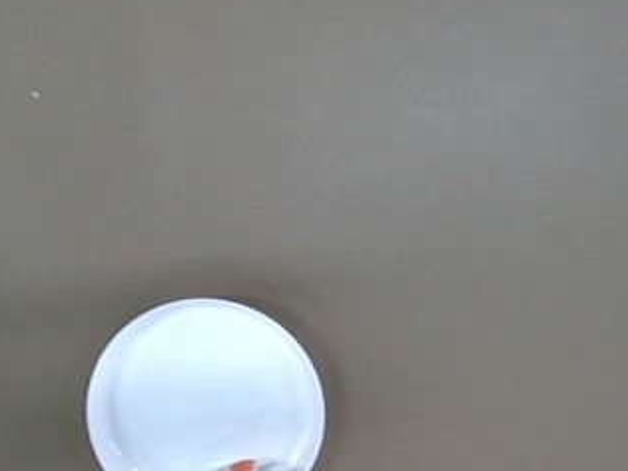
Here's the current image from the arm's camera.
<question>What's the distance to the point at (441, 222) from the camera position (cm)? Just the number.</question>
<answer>59.8</answer>
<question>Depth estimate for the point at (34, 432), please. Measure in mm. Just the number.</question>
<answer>617</answer>
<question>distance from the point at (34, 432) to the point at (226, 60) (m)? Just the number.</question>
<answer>0.329</answer>
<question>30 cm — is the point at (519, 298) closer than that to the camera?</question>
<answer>no</answer>
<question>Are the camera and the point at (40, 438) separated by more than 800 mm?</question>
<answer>no</answer>
